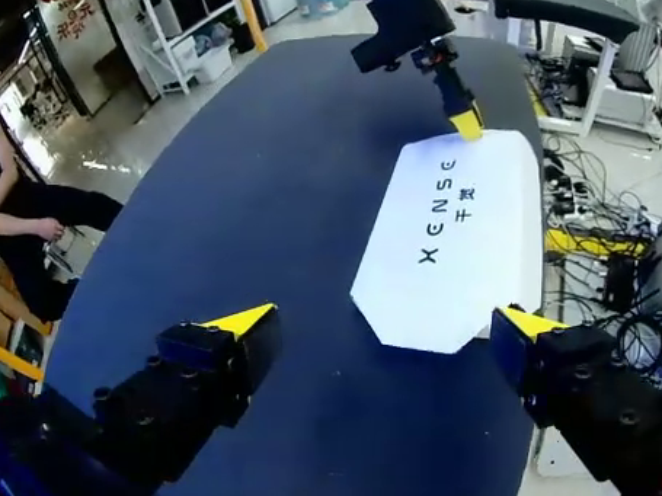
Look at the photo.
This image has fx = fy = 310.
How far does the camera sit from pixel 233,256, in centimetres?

37 centimeters

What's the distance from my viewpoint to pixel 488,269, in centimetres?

20 centimeters

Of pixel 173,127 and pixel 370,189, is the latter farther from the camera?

no

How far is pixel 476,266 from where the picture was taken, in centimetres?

21 centimeters

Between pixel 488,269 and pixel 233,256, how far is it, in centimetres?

29 centimeters

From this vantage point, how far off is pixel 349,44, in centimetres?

62 centimeters

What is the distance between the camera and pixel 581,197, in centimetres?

100 centimeters

